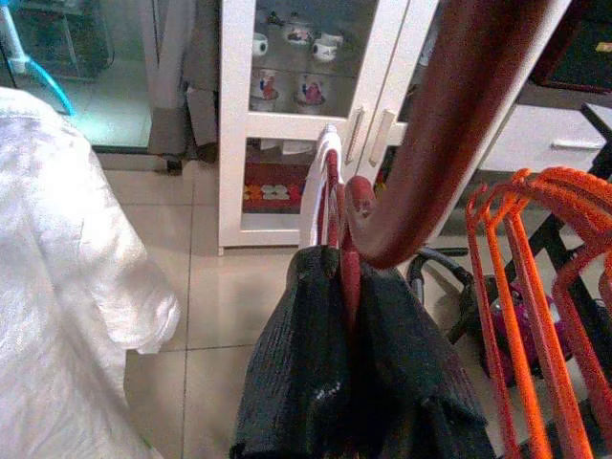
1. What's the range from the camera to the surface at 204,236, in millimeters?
About 1144 mm
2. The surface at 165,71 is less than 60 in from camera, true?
Yep
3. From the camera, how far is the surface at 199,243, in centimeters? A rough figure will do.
About 112 cm
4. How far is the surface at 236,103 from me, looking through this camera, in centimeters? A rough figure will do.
About 82 cm
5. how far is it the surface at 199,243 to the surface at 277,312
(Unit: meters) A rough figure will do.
About 1.10 m
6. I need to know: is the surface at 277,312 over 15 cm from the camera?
Nope
